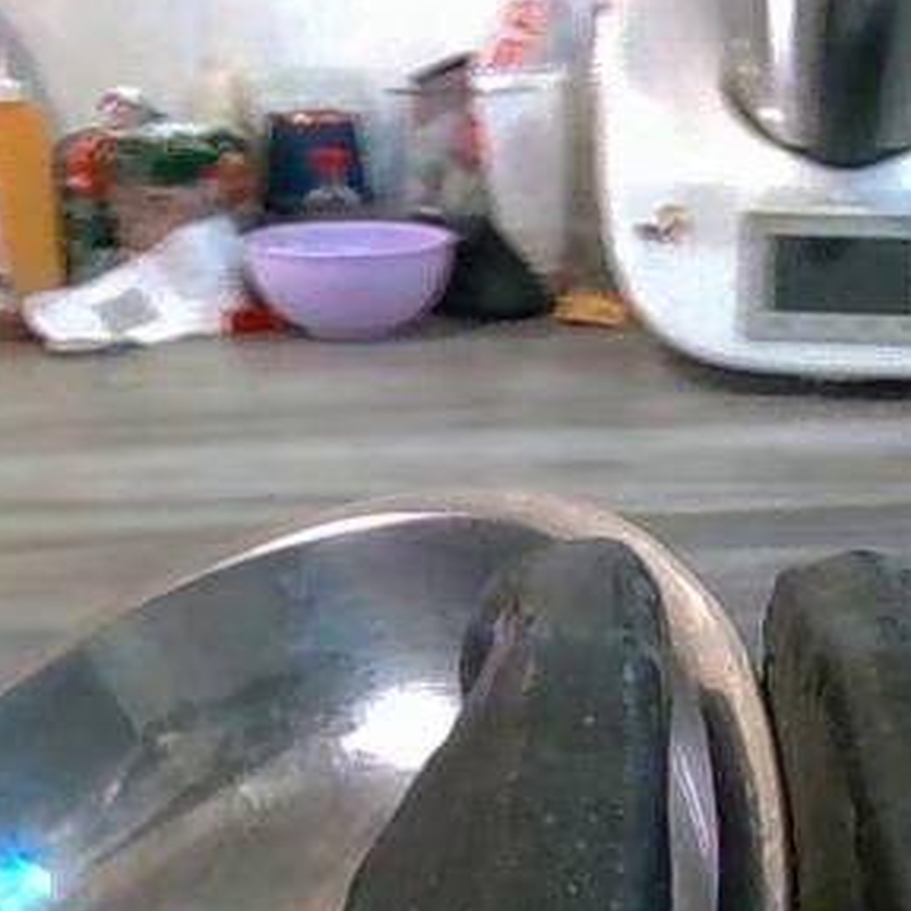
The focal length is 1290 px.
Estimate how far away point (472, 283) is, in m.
0.876
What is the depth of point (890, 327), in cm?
71.9
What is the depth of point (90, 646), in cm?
19.5
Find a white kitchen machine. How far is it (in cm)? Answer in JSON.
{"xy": [842, 99], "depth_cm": 72.3}
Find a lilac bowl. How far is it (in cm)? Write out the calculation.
Location: (349, 273)
Edges: (248, 279), (447, 279)
Size in pixels = 447 − 248 = 199 px
Physical size ≈ 12.8 cm
Depth = focal length × physical size / size in pixels = 1290 × 12.8 / 199 = 83.0 cm
